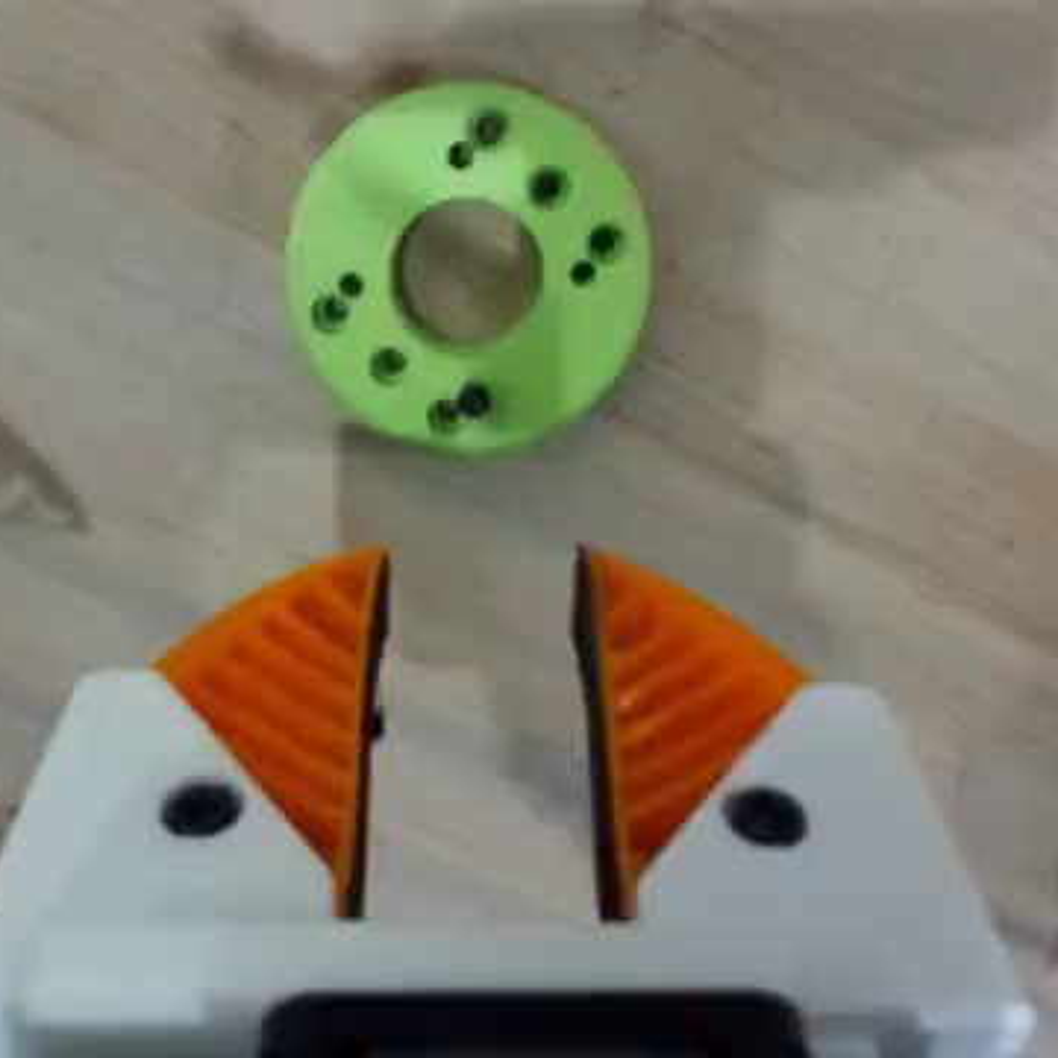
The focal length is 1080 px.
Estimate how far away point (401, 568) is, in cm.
30.5
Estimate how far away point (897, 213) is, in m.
0.27
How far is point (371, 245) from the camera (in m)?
0.25
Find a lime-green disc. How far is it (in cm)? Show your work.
Position in the image: (459, 142)
Edge pixels: (291, 221), (645, 310)
Span in the image = √((645 − 291)² + (310 − 221)²) = 365 px
Real span ≈ 8.6 cm
Depth = focal length × real span / span in the image = 1080 × 8.6 / 365 = 25.4 cm
